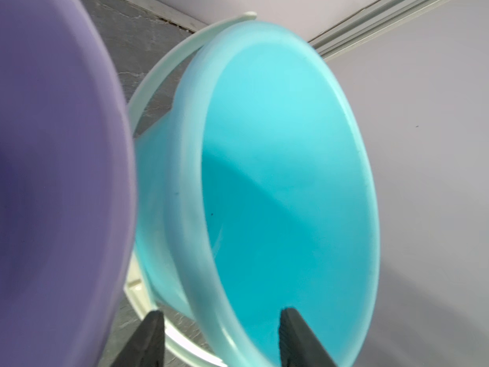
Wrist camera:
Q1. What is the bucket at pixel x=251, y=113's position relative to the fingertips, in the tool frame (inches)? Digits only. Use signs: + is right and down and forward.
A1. [+1.1, -1.3, +5.8]

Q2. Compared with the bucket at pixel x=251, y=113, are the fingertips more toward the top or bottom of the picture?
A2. bottom

